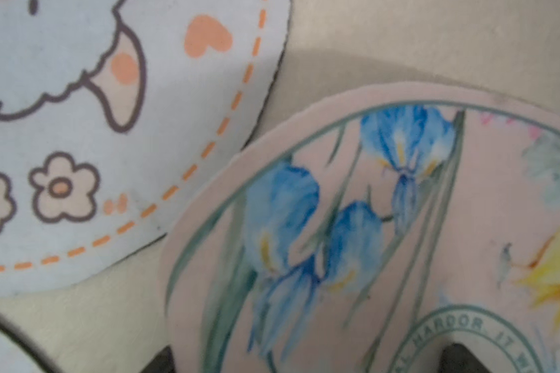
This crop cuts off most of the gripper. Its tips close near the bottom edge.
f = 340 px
> How do I reposition the tool tip sideways and up or down so it's aimed at the floral coaster near column 424, row 219?
1) 28 mm left / 39 mm down
2) 28 mm right / 39 mm down
3) 28 mm right / 39 mm up
4) 28 mm left / 39 mm up
3
> How do I reposition the tool tip sideways and up or down so it's aimed at the alpaca coaster near column 63, row 24?
1) 76 mm left / 81 mm down
2) 76 mm right / 81 mm up
3) 76 mm left / 81 mm up
4) 76 mm right / 81 mm down
3
